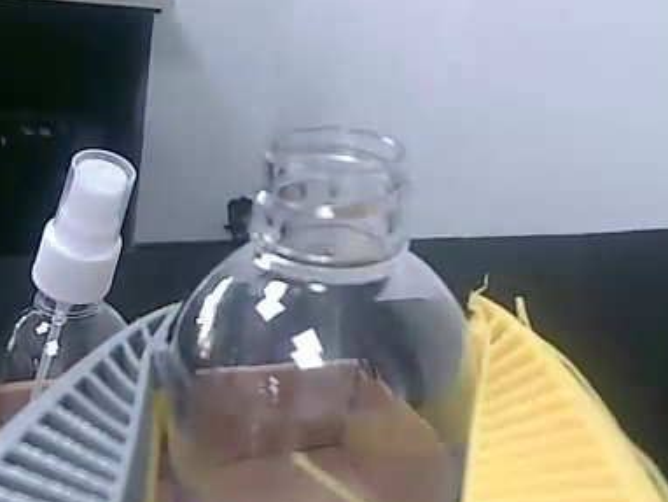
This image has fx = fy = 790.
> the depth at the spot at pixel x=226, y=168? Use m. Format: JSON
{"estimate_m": 1.770}
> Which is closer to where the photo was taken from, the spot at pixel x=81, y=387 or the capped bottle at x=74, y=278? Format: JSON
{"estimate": "spot at pixel x=81, y=387"}
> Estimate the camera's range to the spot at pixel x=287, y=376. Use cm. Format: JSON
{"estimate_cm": 10.5}
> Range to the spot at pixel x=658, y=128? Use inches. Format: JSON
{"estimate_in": 32.4}
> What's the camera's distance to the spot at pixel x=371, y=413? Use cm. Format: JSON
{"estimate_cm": 10.6}
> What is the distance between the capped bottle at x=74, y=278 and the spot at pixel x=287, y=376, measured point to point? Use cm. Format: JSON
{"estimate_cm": 13.9}
